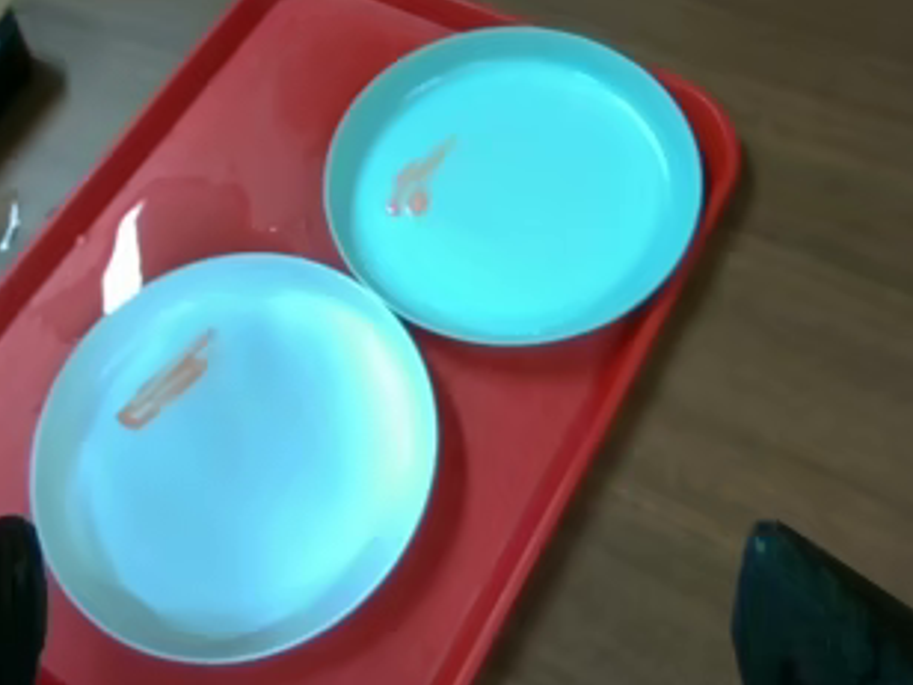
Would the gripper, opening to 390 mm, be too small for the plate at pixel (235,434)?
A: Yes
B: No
B
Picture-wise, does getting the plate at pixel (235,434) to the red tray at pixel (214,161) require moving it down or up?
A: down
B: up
B
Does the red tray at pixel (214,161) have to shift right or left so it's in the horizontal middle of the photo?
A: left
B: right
B
